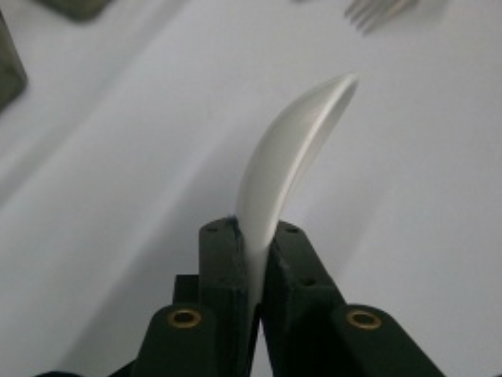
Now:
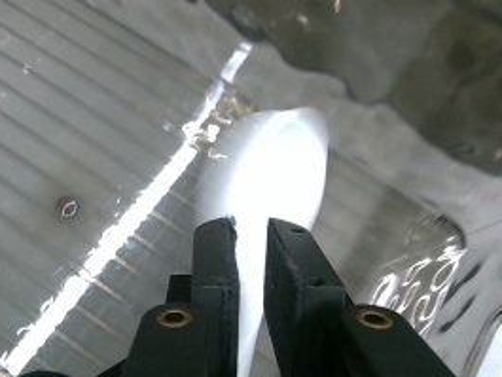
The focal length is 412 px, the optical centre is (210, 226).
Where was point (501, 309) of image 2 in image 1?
out of view
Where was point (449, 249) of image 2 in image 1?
out of view
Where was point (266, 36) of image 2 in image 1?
out of view
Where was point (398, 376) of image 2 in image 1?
on the gripper
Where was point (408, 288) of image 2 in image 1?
out of view
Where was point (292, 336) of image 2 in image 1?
on the gripper
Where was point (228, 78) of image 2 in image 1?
out of view
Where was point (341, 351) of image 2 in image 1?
on the gripper
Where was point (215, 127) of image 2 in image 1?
out of view
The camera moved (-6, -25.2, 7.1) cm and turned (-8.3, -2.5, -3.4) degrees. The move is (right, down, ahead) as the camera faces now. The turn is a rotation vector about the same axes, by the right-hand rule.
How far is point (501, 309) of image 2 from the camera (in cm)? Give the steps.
In image 1: out of view, so can't triangulate
Estimated depth ≈ 14.7 cm
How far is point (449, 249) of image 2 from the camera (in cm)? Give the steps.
In image 1: out of view, so can't triangulate
Estimated depth ≈ 15.2 cm
